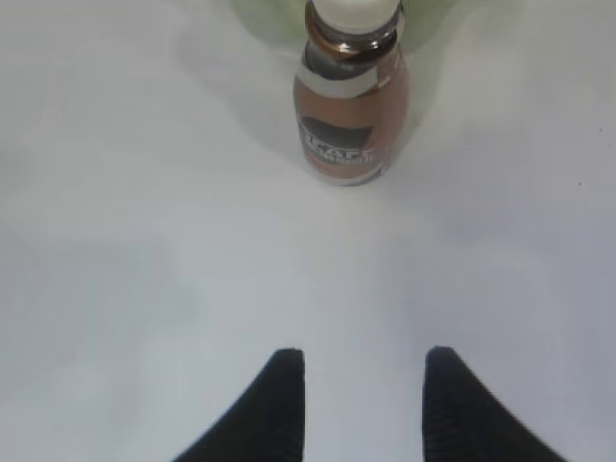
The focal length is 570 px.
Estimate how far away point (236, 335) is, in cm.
33.2
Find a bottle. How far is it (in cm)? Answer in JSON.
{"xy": [351, 76], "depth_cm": 23.5}
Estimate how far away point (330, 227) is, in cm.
34.6
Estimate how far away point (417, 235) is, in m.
0.346
